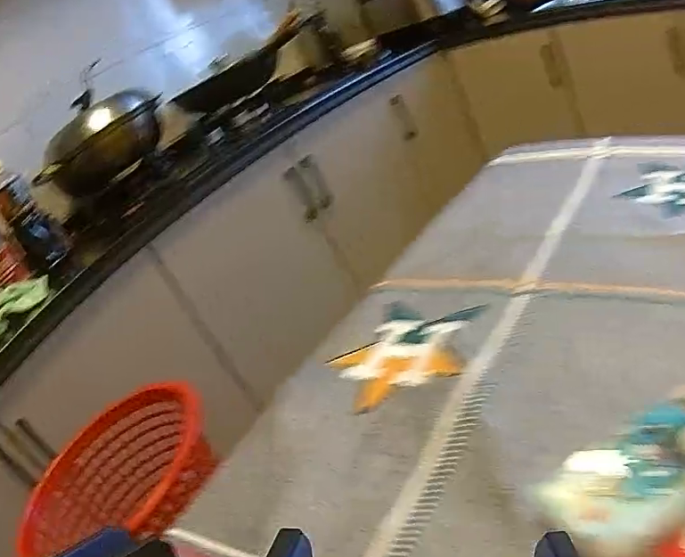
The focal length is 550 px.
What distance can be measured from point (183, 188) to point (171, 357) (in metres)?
0.311

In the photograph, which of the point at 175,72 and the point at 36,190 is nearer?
the point at 36,190

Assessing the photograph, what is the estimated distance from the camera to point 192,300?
994mm

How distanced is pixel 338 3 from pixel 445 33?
648 mm

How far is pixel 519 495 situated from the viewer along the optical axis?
219 millimetres

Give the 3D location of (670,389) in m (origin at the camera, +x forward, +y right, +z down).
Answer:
(0.231, 0.161, 0.049)

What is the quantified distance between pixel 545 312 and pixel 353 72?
129.5 cm

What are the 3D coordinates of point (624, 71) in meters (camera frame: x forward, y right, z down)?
(1.306, 0.743, -0.618)

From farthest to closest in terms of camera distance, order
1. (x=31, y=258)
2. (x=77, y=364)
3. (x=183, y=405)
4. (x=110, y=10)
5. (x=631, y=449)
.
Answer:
1. (x=110, y=10)
2. (x=31, y=258)
3. (x=77, y=364)
4. (x=183, y=405)
5. (x=631, y=449)

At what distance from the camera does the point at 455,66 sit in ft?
5.324

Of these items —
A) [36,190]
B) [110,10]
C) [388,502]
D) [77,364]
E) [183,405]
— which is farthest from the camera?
[110,10]

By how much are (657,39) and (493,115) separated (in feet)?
1.927

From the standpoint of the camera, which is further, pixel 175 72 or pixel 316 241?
pixel 175 72

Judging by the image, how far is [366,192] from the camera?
1.353 meters

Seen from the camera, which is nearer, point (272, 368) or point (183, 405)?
point (183, 405)

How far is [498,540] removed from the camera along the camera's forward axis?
204mm

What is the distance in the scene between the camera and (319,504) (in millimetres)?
266

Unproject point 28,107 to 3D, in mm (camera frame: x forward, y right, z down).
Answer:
(1228, -826, -491)

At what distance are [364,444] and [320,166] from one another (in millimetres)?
1015

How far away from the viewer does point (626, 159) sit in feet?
1.545

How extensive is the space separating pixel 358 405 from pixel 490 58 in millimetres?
1497

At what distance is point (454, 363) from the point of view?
1.048 feet

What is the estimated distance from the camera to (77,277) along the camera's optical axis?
832 millimetres
